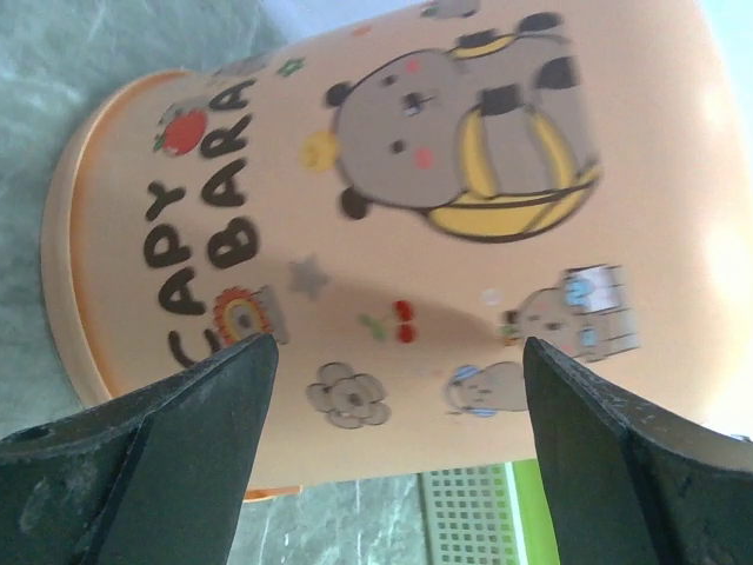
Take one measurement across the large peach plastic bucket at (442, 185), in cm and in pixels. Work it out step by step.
Physical size ~ 23.8 cm
Edge pixels: (47, 299), (748, 187)
Size in the image = sqrt((748 - 47)**2 + (299 - 187)**2) = 710 px
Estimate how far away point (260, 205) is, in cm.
16.3
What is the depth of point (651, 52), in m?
0.145
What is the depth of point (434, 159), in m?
0.152
